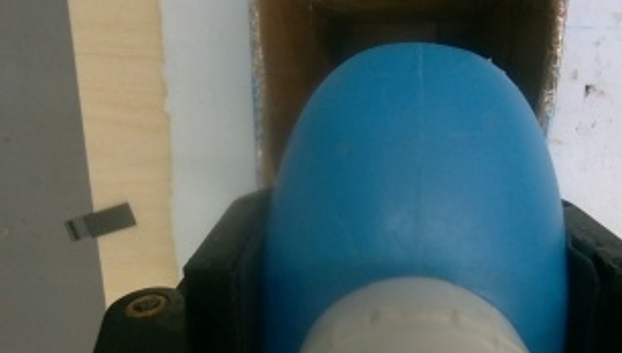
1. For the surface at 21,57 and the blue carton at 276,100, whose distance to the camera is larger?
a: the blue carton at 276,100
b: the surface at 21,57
b
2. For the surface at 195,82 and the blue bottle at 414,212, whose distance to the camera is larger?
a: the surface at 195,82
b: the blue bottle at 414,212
a
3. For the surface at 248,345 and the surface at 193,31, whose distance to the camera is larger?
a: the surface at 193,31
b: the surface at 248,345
a
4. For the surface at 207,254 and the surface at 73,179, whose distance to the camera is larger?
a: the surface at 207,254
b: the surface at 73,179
b
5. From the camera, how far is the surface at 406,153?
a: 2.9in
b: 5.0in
a
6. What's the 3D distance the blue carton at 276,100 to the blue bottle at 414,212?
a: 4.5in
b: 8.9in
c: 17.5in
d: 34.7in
a
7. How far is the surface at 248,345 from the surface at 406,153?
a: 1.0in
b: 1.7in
b
